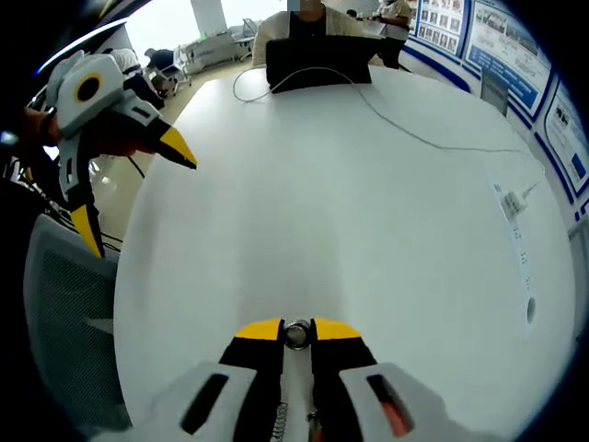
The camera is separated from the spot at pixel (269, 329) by 9 centimetres.
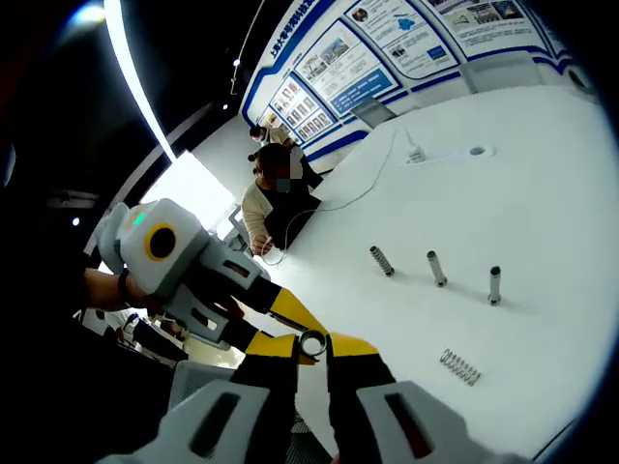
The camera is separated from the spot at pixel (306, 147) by 363 centimetres.
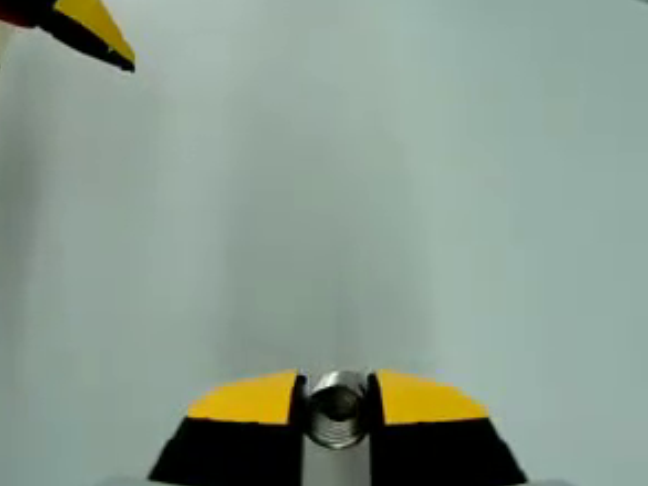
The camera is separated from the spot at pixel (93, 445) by 19 centimetres.
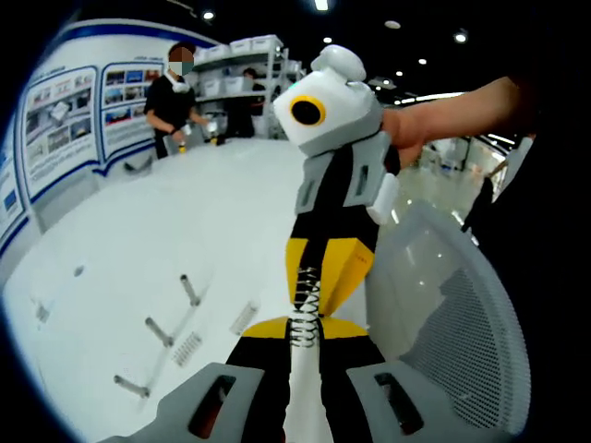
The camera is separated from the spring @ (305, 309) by 11 centimetres.
